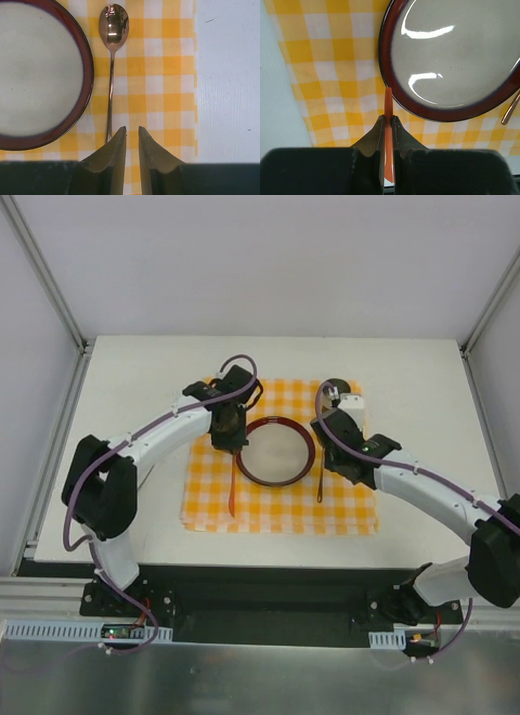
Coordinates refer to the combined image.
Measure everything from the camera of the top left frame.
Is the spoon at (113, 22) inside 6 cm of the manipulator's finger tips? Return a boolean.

False

